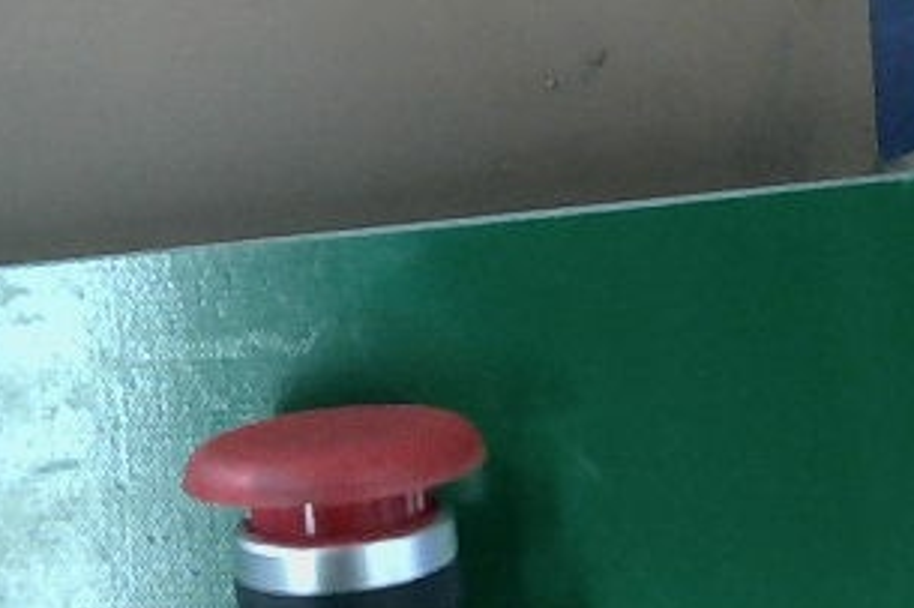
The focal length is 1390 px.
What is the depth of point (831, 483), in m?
0.191
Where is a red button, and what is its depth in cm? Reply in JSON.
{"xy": [322, 474], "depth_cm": 18.0}
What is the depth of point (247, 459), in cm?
18.6
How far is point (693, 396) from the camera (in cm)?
19.3
